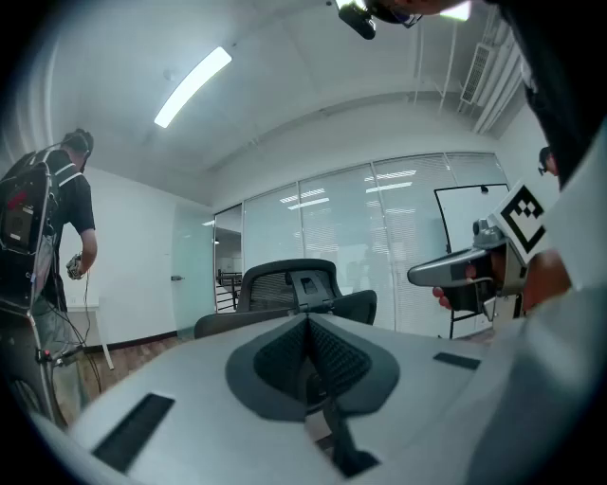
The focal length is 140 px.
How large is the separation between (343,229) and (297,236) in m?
0.635

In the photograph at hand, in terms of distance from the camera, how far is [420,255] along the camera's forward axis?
1.359 metres

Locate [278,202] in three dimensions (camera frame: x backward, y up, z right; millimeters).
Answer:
(-2151, 630, -398)

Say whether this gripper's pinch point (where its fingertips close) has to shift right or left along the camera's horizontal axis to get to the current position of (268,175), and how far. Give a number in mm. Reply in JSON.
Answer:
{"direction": "left", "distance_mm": 606}

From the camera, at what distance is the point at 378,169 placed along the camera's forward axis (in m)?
1.632

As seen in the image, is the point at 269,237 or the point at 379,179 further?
the point at 269,237

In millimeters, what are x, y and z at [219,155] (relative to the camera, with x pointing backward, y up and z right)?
(-2415, 1786, -1728)

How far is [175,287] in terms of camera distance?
6.009 ft

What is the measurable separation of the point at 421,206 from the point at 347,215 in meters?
0.923

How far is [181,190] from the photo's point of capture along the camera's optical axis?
2.150 metres

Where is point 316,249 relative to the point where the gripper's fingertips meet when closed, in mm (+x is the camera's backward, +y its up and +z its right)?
(-1734, -36, 151)

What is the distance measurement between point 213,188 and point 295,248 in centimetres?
248.4

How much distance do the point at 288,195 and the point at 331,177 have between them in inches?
26.76

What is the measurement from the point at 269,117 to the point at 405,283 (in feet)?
10.368

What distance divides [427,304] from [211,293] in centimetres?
341.0

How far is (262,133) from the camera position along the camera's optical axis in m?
2.191

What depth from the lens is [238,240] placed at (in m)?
2.542

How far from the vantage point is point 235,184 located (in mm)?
2567

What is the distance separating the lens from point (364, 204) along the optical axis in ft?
5.477

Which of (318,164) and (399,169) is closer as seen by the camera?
(399,169)

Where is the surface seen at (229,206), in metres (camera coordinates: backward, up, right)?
(-2.556, 0.718, -1.460)

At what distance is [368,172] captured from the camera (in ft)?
5.517

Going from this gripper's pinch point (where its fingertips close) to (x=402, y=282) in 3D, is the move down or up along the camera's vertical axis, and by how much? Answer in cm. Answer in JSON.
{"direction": "down", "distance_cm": 40.2}

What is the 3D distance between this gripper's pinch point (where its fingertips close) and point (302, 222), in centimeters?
188.4

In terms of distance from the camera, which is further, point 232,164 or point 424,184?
point 232,164

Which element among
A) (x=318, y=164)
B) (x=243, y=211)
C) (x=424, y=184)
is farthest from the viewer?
(x=243, y=211)

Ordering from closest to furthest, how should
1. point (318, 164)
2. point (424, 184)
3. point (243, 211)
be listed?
point (424, 184), point (318, 164), point (243, 211)
